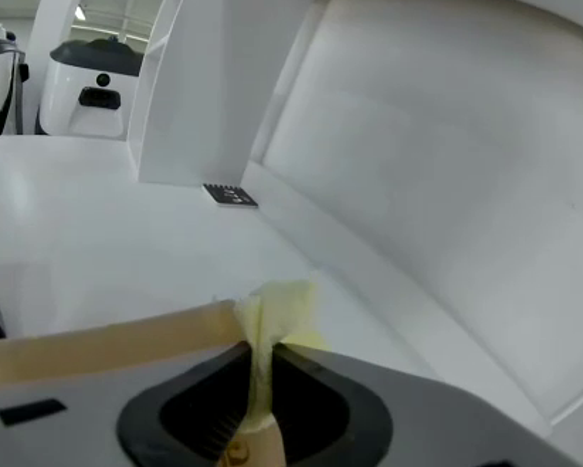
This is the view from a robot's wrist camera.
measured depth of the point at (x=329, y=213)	14in
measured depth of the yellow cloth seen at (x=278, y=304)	4in
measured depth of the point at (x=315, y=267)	13in
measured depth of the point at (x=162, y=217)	11in
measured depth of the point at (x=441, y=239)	10in
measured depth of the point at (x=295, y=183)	17in
